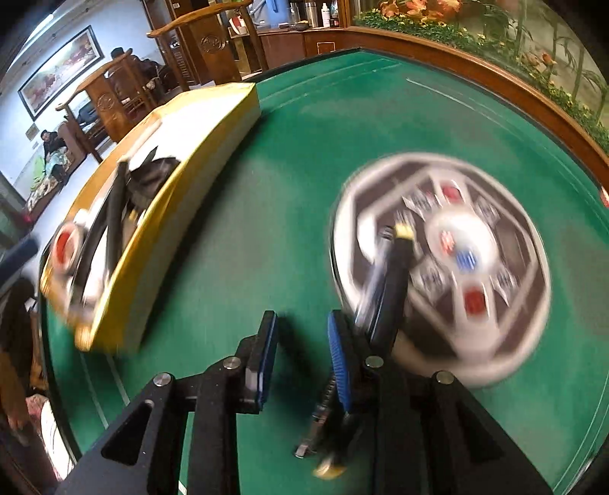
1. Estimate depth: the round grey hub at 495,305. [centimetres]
Roughly 11cm from the viewpoint.
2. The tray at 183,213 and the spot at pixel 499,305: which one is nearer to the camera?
Pretty sure it's the spot at pixel 499,305.
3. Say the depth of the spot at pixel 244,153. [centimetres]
Its depth is about 22cm.
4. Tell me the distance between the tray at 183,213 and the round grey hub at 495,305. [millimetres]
It's about 231mm.
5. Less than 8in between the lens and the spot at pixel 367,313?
yes
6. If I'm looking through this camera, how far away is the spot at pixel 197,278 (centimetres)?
15cm from the camera.
